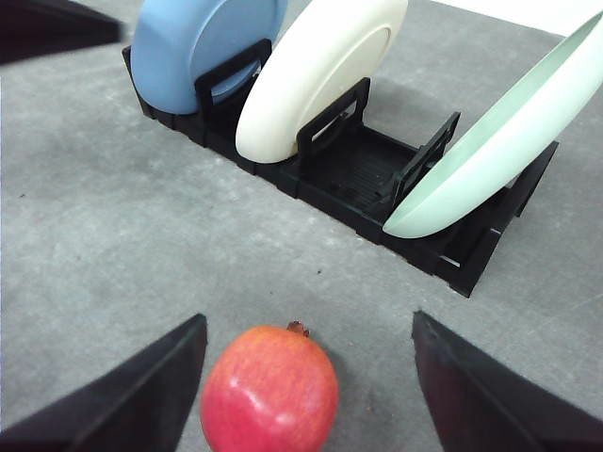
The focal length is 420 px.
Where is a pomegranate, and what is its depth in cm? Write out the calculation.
Location: (270, 390)
Opposite edges: (204, 387), (337, 387)
Apparent size = 337 - 204 = 133 px
Real size: about 7.6 cm
Distance = focal length * real size / apparent size = 420 * 7.6 / 133 = 24.0 cm
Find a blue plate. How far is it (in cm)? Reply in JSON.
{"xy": [183, 37], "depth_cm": 35.4}
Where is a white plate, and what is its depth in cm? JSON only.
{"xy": [337, 41], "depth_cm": 29.3}
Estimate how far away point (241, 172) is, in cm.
43.4
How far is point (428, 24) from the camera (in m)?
0.640
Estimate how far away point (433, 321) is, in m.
0.120
